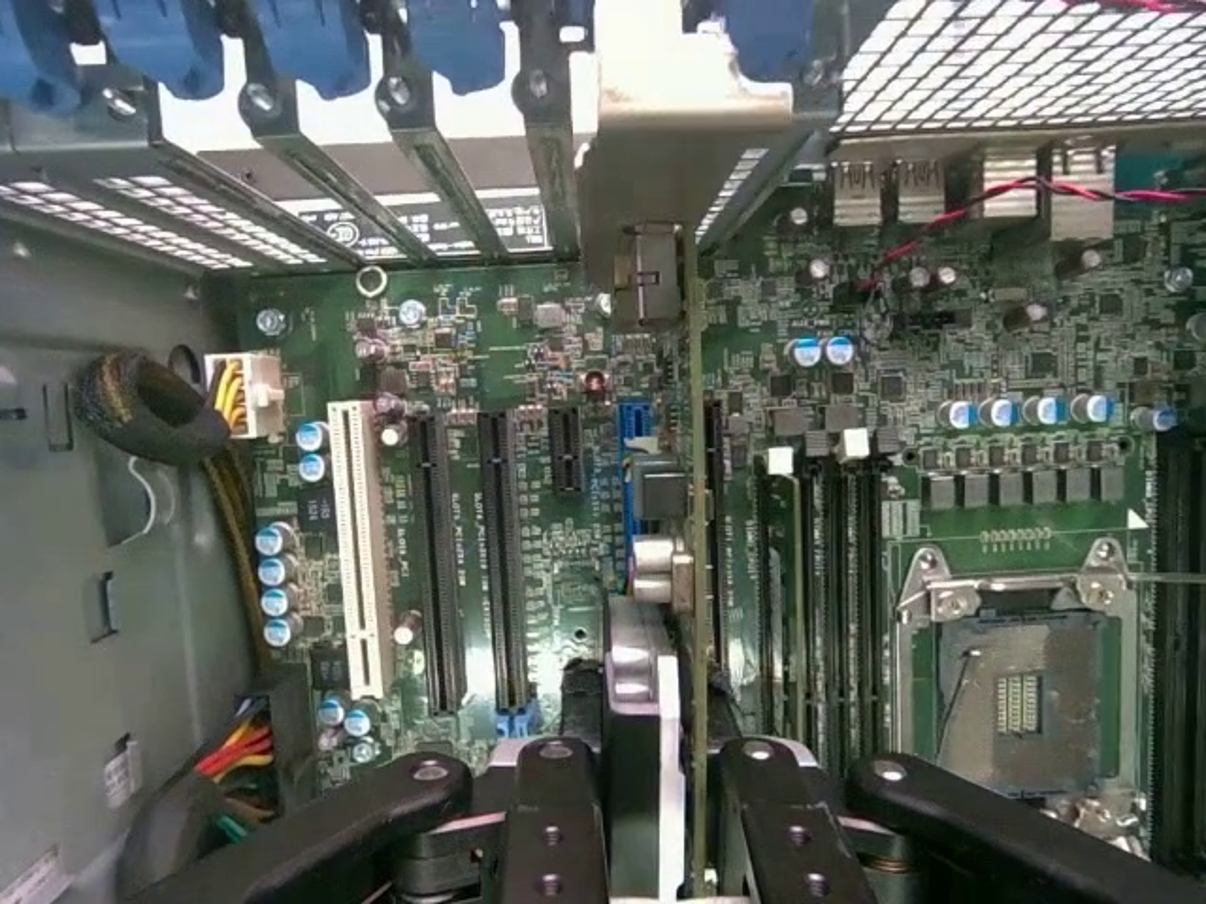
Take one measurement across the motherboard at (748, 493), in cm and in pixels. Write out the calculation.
True size ≈ 27.7 cm
Edge pixels: (252, 456), (1158, 525)
Apparent size = √((1158 − 252)² + (525 − 456)²) = 909 px
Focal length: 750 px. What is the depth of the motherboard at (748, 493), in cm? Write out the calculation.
Distance = focal length × true size ÷ apparent size = 750 × 27.7 ÷ 909 = 22.9 cm
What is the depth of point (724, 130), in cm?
9.4
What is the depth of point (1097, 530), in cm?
22.6
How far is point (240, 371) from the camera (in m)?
0.196
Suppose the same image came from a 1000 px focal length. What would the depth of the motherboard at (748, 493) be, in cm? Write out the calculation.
Distance = focal length × true size ÷ apparent size = 1000 × 27.7 ÷ 909 = 30.5 cm
